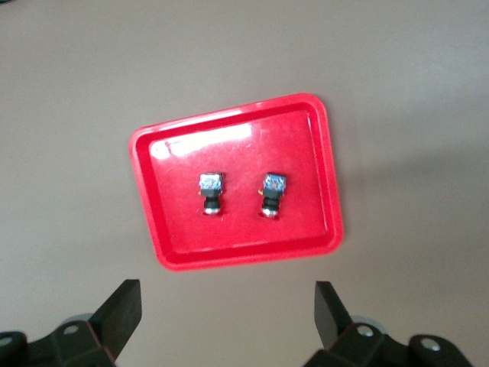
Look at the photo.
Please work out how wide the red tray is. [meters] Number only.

0.334

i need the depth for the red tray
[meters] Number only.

0.505

